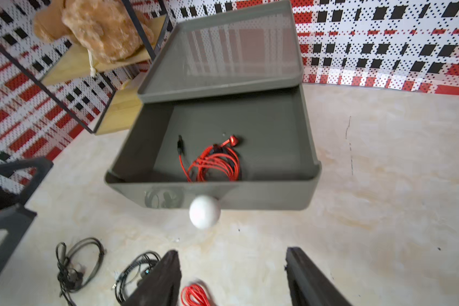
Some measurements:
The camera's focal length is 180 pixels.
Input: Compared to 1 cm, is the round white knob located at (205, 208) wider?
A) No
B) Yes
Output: B
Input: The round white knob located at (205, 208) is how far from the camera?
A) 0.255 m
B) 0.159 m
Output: B
